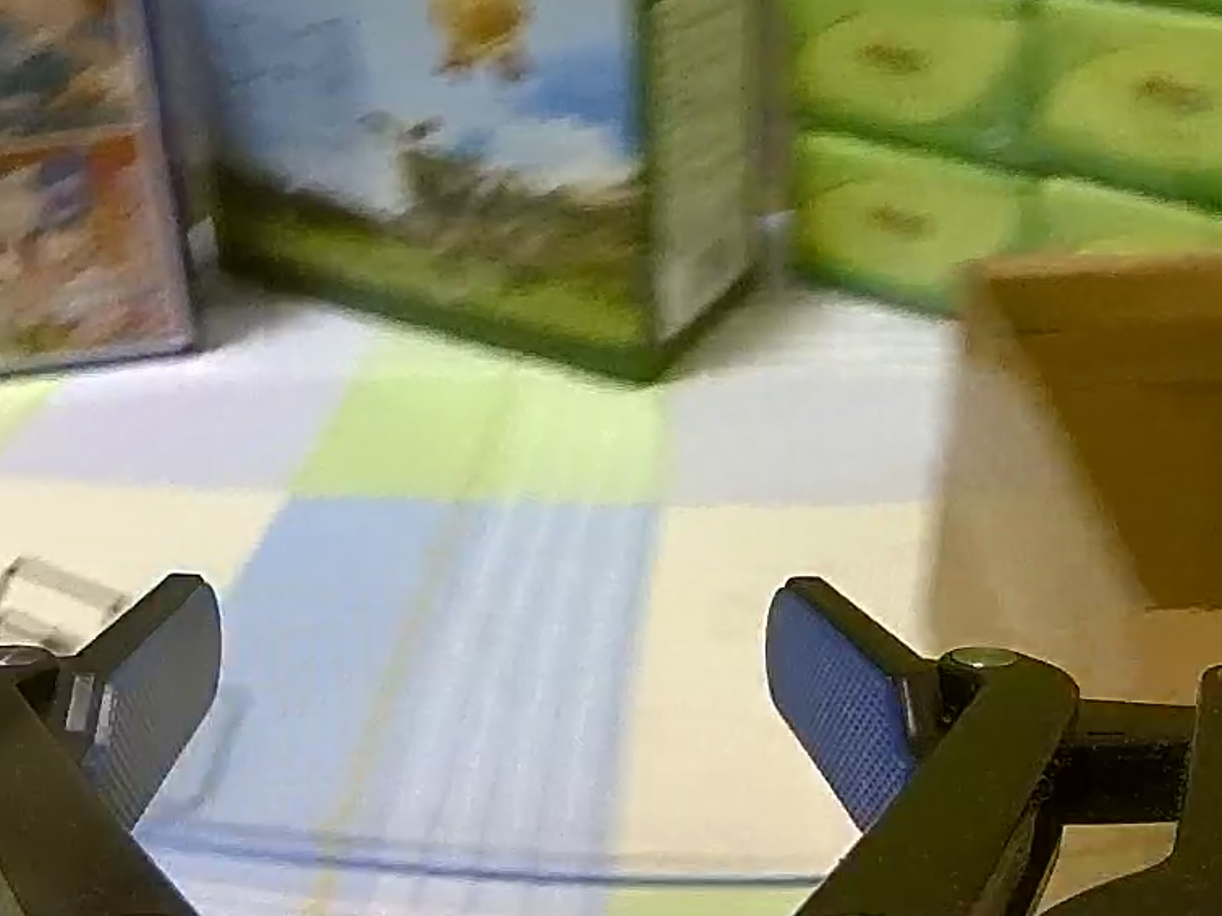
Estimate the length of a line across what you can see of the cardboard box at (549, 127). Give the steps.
Physical size: about 26.8 cm
Edges: (216, 122), (756, 131)
Size in the image = sqrt((756 - 216)^2 + (131 - 122)^2) = 540 px
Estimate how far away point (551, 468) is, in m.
0.473
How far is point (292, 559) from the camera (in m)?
0.433
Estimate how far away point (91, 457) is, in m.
0.501
